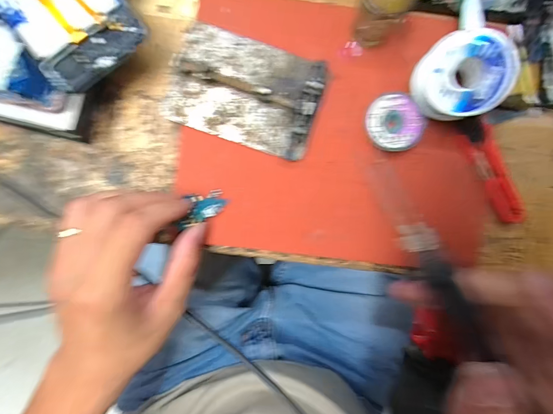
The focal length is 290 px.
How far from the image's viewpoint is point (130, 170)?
0.787 ft

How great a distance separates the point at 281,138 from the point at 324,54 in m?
0.079

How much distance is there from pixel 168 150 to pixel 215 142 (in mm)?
42

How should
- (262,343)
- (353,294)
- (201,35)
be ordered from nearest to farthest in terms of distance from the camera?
(201,35) → (262,343) → (353,294)

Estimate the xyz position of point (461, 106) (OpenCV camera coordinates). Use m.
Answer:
(0.126, -0.069, 0.198)

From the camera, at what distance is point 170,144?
0.239 metres

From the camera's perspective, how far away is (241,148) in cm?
23.3

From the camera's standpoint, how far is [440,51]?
19.3 cm

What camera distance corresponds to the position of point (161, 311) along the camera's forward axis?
0.201 metres

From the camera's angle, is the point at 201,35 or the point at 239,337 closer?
the point at 201,35

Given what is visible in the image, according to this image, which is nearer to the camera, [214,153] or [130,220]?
[130,220]

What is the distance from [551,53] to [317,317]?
0.373 metres

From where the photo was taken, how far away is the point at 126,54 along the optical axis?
20.1cm

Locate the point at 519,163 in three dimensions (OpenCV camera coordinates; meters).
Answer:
(0.204, -0.036, 0.243)

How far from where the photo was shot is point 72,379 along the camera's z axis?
0.196 meters

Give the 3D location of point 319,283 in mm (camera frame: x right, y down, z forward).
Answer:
(63, 112, 428)

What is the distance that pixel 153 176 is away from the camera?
0.239m

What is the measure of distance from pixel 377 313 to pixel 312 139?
0.264m

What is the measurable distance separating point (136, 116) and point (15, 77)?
8.3cm

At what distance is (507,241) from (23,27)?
1.295ft

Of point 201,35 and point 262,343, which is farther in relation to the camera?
point 262,343

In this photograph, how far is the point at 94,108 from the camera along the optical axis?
0.762ft

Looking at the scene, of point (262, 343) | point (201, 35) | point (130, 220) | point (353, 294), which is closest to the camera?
point (130, 220)
